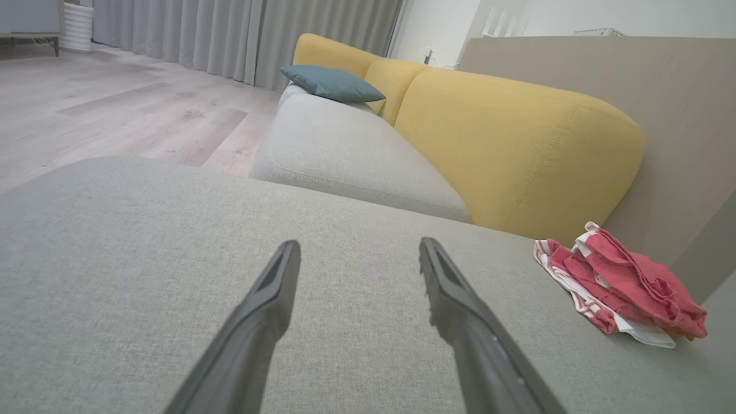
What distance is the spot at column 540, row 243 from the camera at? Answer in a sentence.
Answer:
From where the picture was taken, the spot at column 540, row 243 is about 496mm away.
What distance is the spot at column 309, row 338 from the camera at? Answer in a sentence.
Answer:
From where the picture was taken, the spot at column 309, row 338 is about 236mm away.
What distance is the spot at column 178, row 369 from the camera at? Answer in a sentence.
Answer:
From where the picture was taken, the spot at column 178, row 369 is about 186mm away.
